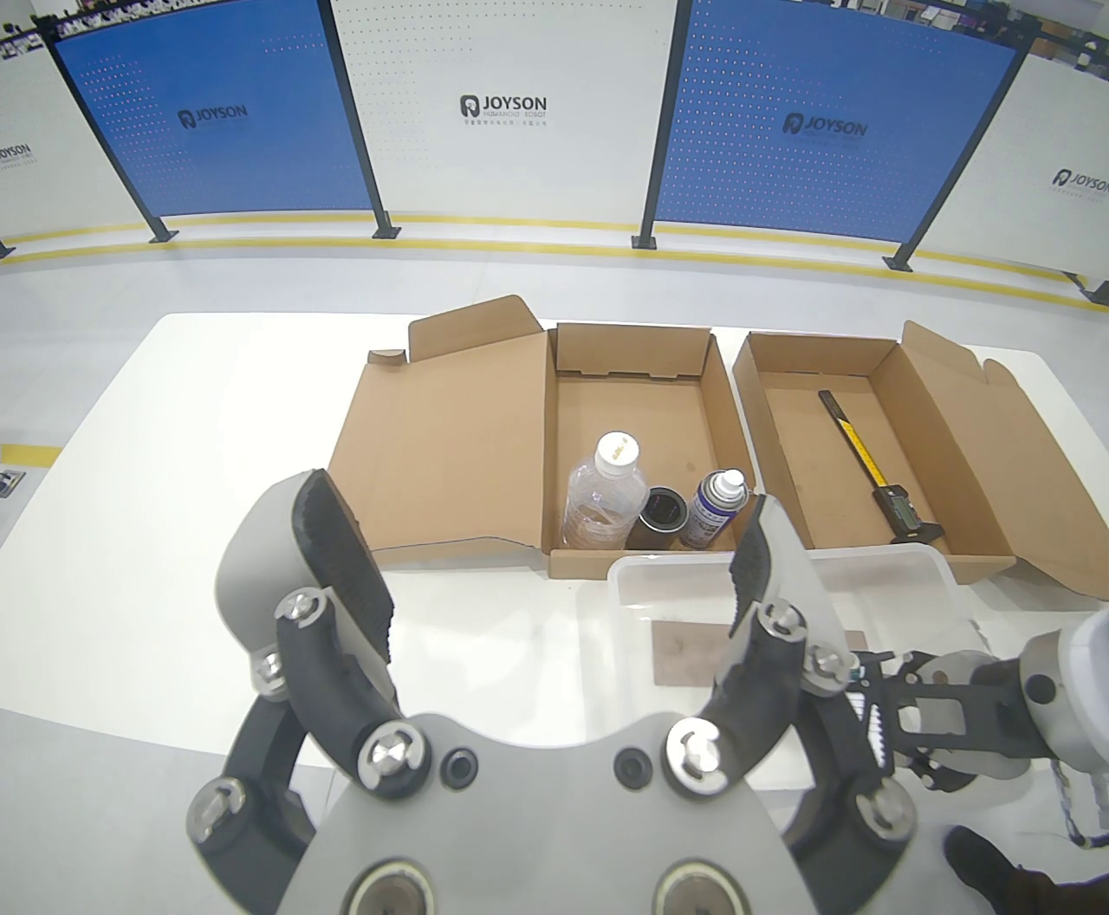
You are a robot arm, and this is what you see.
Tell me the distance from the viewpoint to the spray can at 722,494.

0.370 m

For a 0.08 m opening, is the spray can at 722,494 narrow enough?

yep

